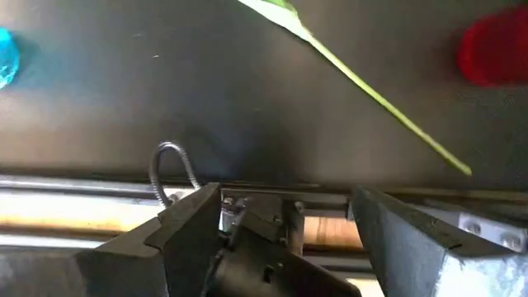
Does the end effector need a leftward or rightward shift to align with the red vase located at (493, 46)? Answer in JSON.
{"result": "right"}
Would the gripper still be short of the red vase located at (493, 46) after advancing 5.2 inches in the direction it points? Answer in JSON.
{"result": false}
